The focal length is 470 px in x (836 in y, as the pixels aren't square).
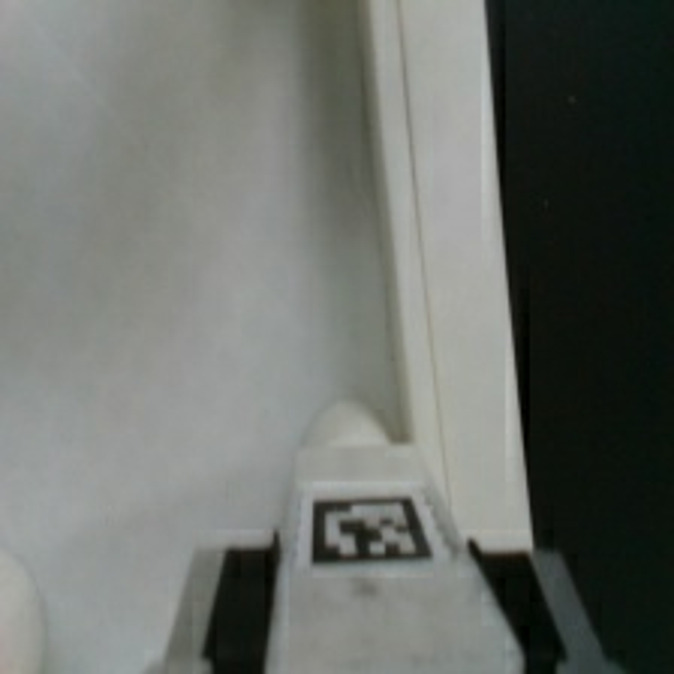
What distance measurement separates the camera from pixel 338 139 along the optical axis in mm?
143

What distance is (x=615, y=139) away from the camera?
0.488ft

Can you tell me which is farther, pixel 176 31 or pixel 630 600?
pixel 630 600

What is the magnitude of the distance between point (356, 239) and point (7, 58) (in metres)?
0.10

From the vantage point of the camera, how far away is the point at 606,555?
15.8 cm

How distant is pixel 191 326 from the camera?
14.6cm

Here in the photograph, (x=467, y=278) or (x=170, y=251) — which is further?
(x=170, y=251)

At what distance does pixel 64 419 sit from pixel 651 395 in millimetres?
186

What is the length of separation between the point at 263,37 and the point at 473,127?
0.207 feet

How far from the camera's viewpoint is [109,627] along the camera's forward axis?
0.15m

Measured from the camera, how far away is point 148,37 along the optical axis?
13.8cm

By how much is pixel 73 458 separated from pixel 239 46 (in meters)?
0.09

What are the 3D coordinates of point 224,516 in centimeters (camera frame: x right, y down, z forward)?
(-3.7, 3.3, 15.1)

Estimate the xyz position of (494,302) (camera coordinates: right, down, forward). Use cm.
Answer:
(3.9, -0.4, 12.2)

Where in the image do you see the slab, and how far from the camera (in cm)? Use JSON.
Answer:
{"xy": [182, 272], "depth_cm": 14.4}

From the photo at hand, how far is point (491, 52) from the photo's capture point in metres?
0.14

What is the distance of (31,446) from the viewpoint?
146 millimetres
